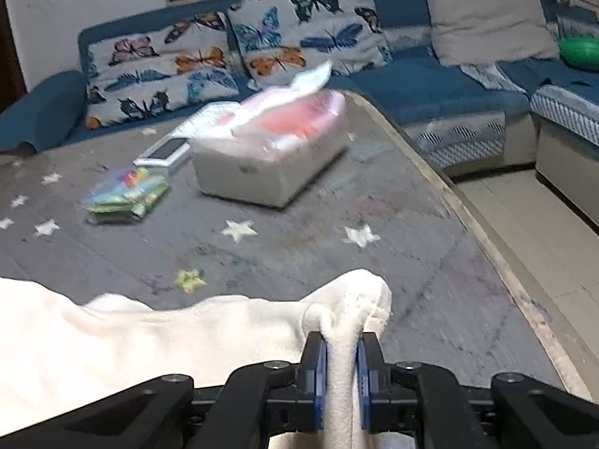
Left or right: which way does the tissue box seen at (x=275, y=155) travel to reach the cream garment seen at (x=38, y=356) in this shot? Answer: left
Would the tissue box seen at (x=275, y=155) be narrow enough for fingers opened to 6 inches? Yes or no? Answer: yes
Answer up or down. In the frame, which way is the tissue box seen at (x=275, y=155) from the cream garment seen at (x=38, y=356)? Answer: up
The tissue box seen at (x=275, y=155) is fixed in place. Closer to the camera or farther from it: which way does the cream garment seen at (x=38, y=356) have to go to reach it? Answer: farther
